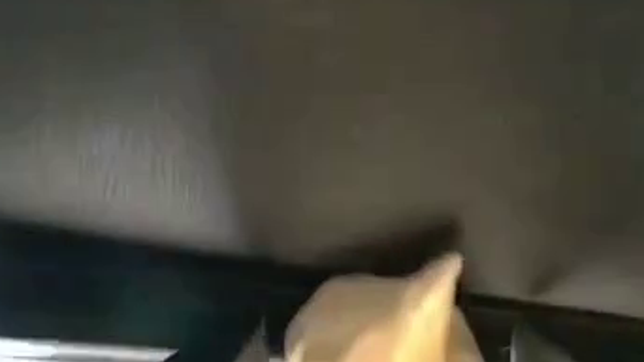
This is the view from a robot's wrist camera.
What's the depth to point (518, 140) in inches? 3.1 inches
Can you measure the dark rail at (29, 261) to point (518, 140) in inches? 3.1 inches
Is the camera more than 3 inches away from point (601, 230)? Yep
Of point (467, 119) and the dark rail at (29, 261), which one is farther from the camera? The dark rail at (29, 261)
How much distance separates the camera from point (599, 172) in inches? 3.3 inches
How far into the scene is point (206, 95), counting from the camera in inches? 2.8 inches
